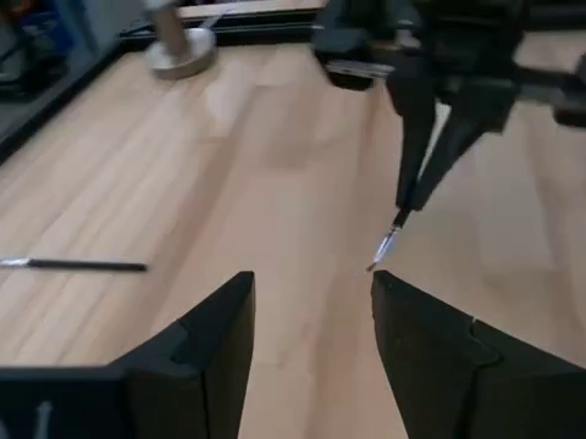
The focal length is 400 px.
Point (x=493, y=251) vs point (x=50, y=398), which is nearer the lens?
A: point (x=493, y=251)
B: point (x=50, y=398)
B
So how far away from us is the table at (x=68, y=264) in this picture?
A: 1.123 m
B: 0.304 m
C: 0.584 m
B
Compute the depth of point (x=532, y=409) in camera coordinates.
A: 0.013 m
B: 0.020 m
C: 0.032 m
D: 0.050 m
D
